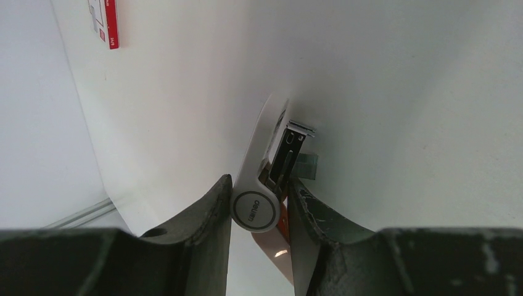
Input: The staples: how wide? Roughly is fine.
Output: The staples: about 1 centimetre.
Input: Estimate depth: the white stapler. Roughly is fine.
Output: That's 13 centimetres.
